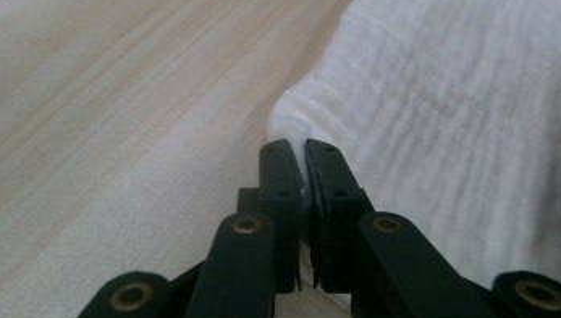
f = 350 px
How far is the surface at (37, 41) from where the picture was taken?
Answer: 4.5 in.
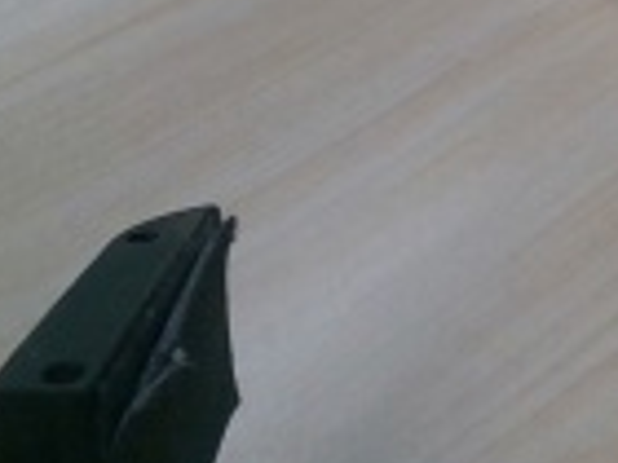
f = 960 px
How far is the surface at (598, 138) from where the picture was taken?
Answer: 7.5 in.
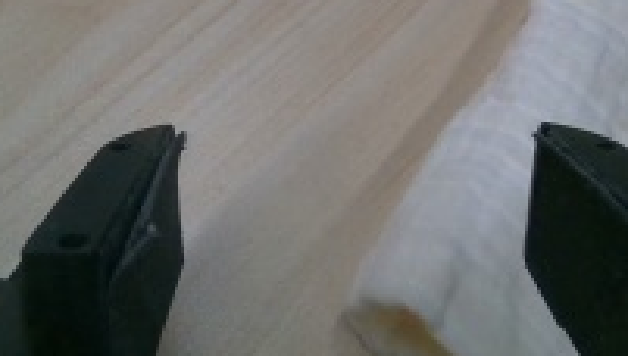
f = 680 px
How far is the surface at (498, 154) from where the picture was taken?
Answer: 5.9 in.
